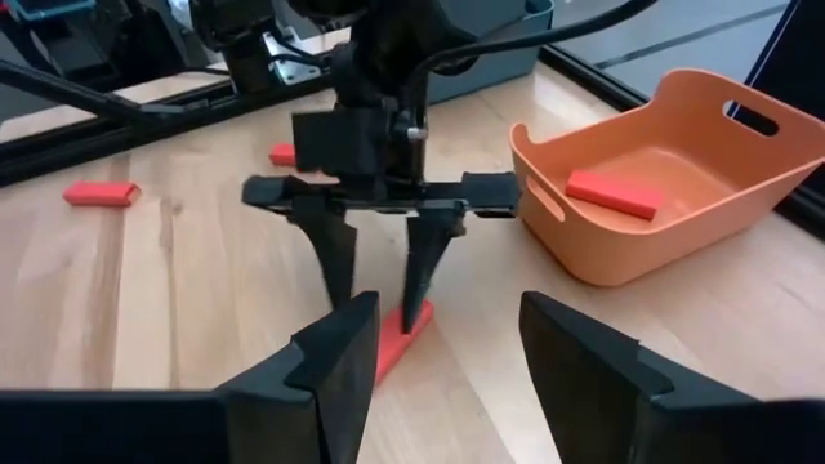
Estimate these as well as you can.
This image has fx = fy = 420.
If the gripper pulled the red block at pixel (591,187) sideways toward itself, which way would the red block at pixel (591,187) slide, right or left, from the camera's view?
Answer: left
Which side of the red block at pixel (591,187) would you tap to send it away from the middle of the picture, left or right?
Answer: left
